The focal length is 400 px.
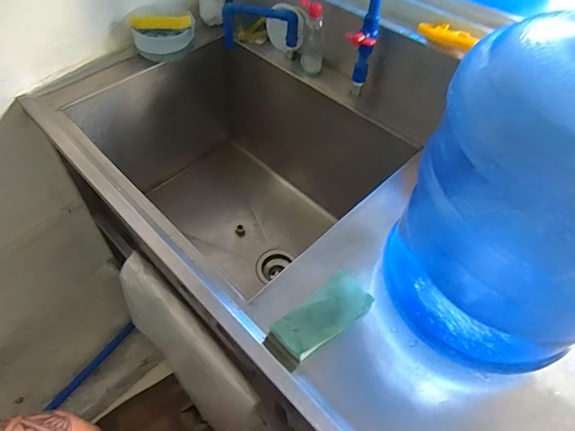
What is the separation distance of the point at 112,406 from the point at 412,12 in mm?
1320

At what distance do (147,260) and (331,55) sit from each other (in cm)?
66.3

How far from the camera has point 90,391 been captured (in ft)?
3.924

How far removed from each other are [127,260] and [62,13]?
1.914 feet

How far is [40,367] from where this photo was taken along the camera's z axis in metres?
1.200

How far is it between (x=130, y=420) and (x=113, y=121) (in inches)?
34.75

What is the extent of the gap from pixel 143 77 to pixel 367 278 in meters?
0.672

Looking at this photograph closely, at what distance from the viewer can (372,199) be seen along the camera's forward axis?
0.700 meters

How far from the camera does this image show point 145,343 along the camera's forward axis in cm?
127.8

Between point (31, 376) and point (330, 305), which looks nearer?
point (330, 305)

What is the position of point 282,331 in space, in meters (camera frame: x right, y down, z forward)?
(-0.008, 0.151, 0.540)

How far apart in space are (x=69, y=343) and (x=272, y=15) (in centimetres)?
112.6

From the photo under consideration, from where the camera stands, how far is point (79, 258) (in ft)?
3.796

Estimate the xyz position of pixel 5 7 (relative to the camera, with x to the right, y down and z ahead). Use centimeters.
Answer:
(-53.7, -39.5, 71.0)

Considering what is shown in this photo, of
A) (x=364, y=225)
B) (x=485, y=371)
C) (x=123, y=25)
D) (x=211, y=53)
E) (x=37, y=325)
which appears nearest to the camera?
(x=485, y=371)

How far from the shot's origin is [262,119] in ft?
3.956

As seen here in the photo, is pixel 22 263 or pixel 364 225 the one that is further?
pixel 22 263

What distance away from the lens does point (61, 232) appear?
3.507ft

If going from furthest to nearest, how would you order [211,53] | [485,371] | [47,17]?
[211,53] > [47,17] > [485,371]

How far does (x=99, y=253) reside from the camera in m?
1.218

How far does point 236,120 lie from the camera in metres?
1.174

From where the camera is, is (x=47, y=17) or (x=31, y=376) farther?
(x=31, y=376)

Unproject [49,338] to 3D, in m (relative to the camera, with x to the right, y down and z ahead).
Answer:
(-0.721, 0.367, 1.196)
